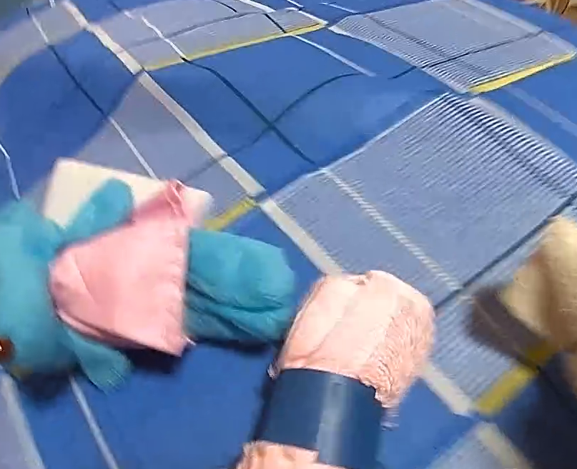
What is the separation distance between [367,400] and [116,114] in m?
0.296

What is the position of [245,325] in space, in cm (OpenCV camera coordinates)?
(-1.9, 3.8, 18.6)

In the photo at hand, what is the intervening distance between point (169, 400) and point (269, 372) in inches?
1.94

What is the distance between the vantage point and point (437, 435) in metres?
0.157

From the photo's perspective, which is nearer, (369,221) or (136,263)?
(136,263)

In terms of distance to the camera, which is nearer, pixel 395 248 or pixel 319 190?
pixel 395 248

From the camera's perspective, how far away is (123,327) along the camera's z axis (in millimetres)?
177

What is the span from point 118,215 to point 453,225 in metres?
0.167

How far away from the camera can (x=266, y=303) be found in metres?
0.186

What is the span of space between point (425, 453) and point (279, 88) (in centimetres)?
25.0

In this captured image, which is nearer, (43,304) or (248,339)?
(43,304)

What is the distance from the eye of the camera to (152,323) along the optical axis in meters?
0.180

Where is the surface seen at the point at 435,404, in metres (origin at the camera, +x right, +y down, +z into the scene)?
(0.061, 0.070, 0.167)

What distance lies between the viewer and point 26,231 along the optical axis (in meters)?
0.175

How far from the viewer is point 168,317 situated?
182 mm

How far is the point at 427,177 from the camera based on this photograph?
24.7 centimetres

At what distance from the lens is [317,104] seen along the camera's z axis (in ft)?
0.953

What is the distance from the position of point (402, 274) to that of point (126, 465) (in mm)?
160

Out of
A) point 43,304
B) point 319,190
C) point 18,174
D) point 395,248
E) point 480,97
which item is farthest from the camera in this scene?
point 18,174

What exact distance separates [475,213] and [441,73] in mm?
151

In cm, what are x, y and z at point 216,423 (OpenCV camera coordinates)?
(-3.4, 8.0, 17.7)

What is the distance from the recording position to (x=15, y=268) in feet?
0.542

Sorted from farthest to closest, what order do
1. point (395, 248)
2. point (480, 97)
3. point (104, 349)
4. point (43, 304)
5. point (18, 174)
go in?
point (18, 174) → point (480, 97) → point (395, 248) → point (104, 349) → point (43, 304)
